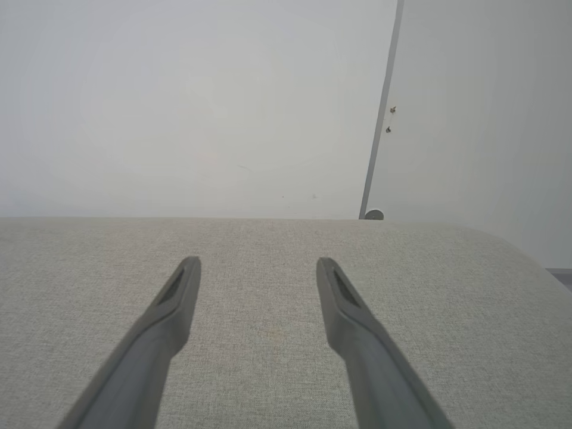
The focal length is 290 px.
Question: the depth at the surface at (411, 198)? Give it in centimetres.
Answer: 69.9 cm

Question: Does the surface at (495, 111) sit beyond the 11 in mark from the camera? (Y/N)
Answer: Y

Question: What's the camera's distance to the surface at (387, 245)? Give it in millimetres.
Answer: 384 mm

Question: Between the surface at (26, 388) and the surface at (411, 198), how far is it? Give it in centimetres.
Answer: 71.0 cm

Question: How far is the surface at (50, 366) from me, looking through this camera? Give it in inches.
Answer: 8.0 in

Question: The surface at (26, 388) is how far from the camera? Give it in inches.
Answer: 7.4 in

